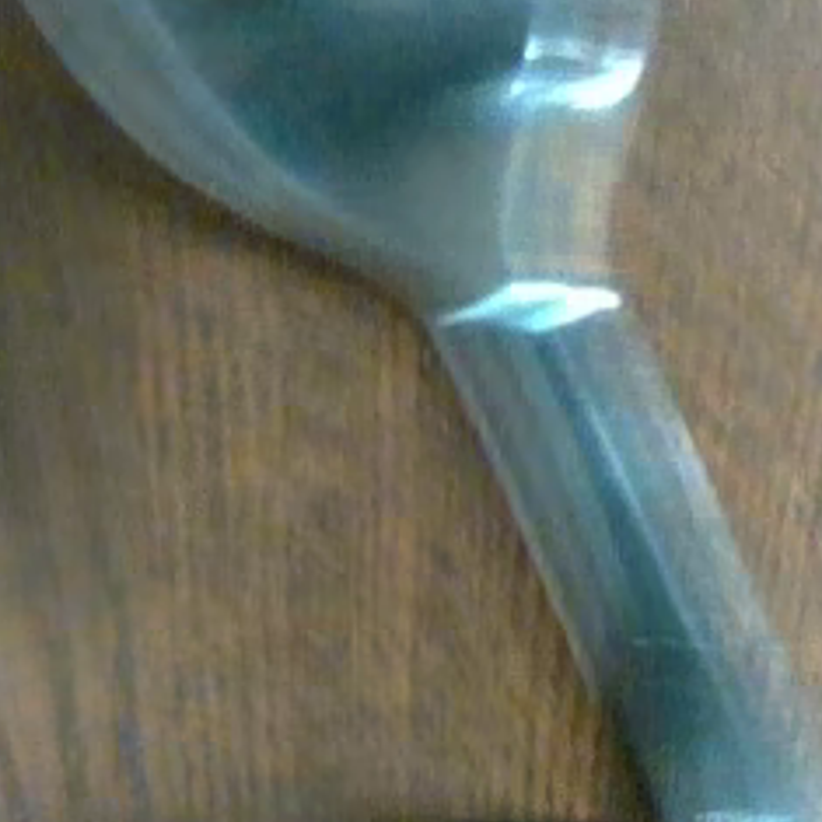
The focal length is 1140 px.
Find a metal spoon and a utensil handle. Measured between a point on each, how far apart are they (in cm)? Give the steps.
Metal spoon: pixel (344, 19), depth ≈ 7.0 cm
Utensil handle: pixel (547, 355), depth ≈ 7.7 cm
Offset across the image ≈ 2.4 cm
Depth offset = 7.7 - 7.0 = 0.7 cm
Distance = sqrt(offset across the image^2 + depth offset^2) = sqrt(2.4^2 + 0.7^2) = 2.5 cm
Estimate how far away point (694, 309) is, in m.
0.08
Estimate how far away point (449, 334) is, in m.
0.08
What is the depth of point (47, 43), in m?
0.07
